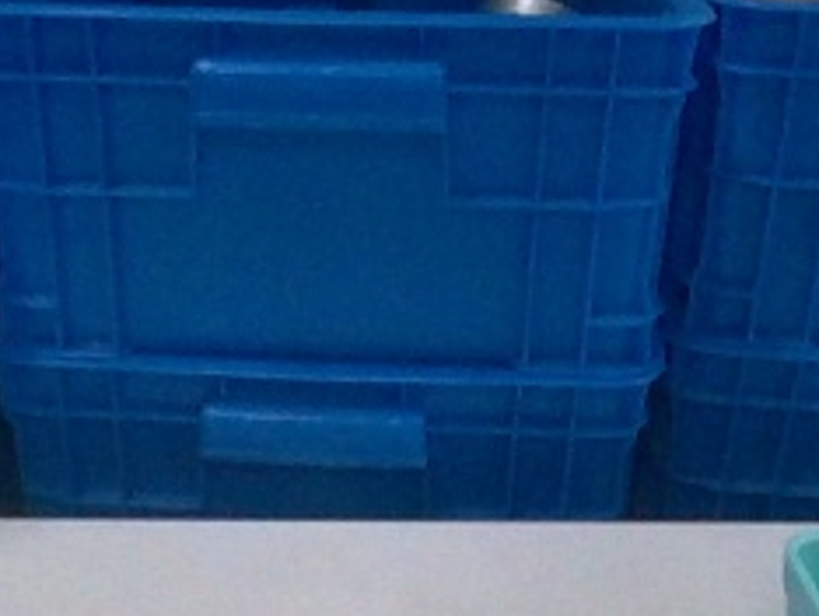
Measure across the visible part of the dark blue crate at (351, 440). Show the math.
Actual span ≈ 29.1 cm
Endpoints: (17, 431), (632, 448)
Span in pixels = √((632 − 17)² + (448 − 431)²) = 615 px
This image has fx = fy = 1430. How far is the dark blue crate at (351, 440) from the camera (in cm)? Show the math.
Depth = focal length × actual span / span in pixels = 1430 × 29.1 / 615 = 67.7 cm
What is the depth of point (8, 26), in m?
0.58
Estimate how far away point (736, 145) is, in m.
0.63
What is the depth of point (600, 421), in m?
0.66
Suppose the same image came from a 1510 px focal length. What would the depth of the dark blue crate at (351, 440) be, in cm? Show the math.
Depth = focal length × actual span / span in pixels = 1510 × 29.1 / 615 = 71.4 cm
